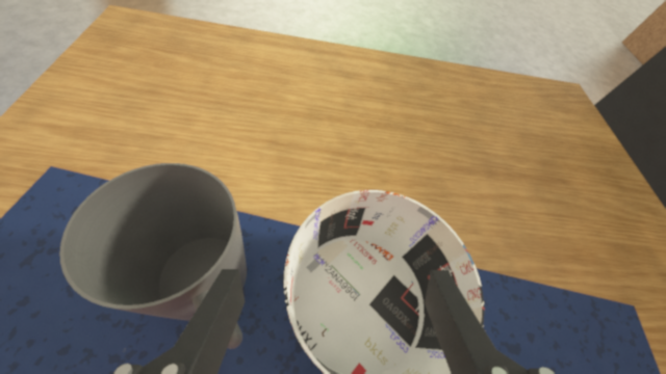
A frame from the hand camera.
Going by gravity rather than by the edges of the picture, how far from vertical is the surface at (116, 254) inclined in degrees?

3

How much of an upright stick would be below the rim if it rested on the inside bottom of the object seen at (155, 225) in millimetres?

106

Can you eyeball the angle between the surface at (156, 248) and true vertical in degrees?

4

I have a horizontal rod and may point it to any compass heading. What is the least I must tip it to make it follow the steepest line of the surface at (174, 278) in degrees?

0

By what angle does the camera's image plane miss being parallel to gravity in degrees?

57

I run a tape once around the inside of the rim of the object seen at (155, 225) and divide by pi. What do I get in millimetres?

82

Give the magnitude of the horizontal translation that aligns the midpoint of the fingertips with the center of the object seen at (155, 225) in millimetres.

103

